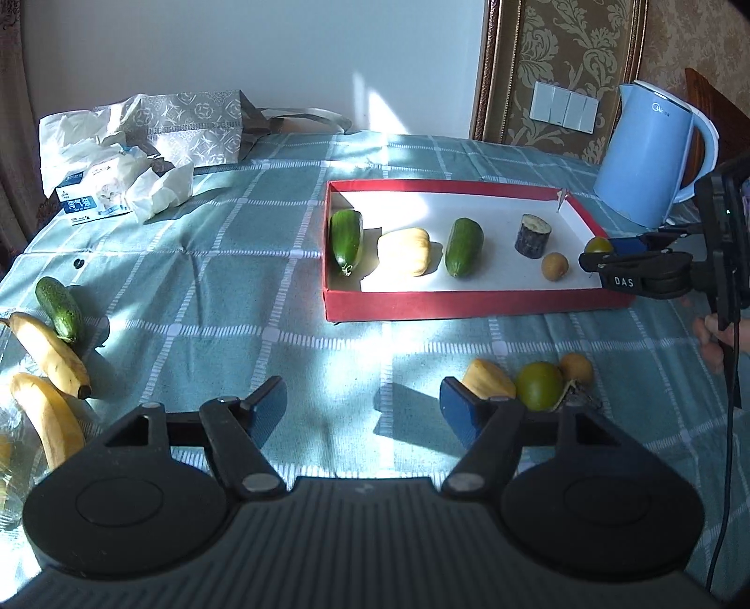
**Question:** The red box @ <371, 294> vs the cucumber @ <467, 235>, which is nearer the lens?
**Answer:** the red box

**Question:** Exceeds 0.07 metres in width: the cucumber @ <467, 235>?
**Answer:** no

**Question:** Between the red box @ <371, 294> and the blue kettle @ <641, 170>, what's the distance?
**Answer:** 50.5 centimetres

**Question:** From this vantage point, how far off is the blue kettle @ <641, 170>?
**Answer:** 40.0 centimetres

